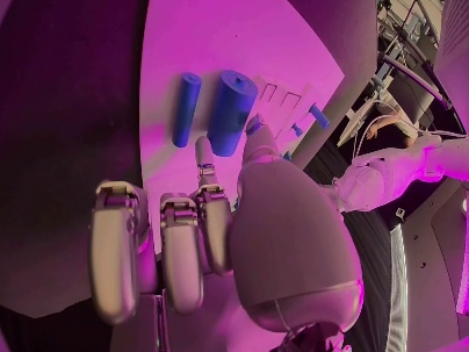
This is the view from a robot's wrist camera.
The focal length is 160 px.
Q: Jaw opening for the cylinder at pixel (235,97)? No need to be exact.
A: approx. 27 mm
